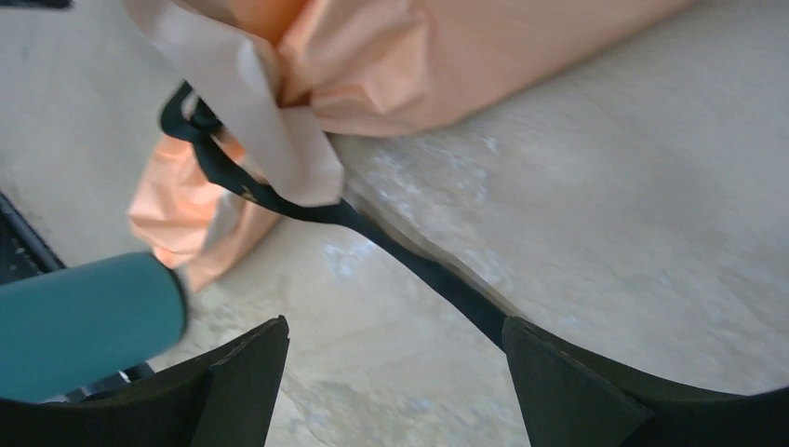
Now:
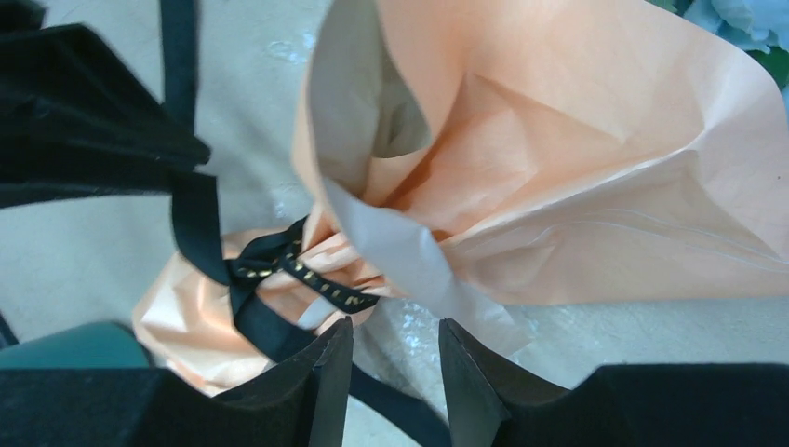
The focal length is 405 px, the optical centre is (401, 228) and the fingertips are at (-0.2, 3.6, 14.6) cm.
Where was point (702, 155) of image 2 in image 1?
out of view
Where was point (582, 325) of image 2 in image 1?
[545, 131]
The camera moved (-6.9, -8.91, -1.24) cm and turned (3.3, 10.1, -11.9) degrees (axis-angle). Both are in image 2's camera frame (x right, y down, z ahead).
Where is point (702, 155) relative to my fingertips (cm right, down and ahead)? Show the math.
In image 1: out of view, so can't triangulate
Depth ≈ 13.7 cm
Right of the camera = (x - centre x) · depth / focal length = (702 - 401) · 13.7 / 405 = 10.2 cm
Down from the camera = (y - centre y) · depth / focal length = (155 - 228) · 13.7 / 405 = -2.5 cm
From the fingertips = (right, down, depth) - fingertips = (10.2, -2.5, 13.7) - (-0.2, 3.6, 14.6) = (10.4, -6.1, -0.9) cm
Between the fingers? no
